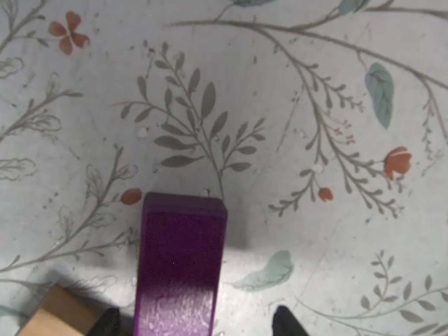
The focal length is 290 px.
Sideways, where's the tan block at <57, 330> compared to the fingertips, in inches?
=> My estimate is 1.8 in to the left.
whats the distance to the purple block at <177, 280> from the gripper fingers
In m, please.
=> The gap is 0.013 m.
